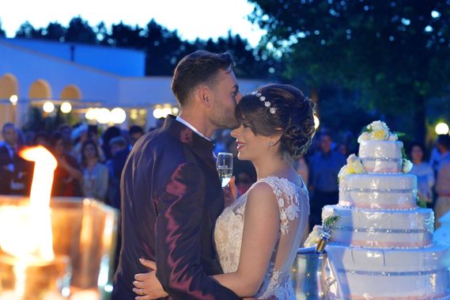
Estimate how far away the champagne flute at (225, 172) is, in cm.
336.1
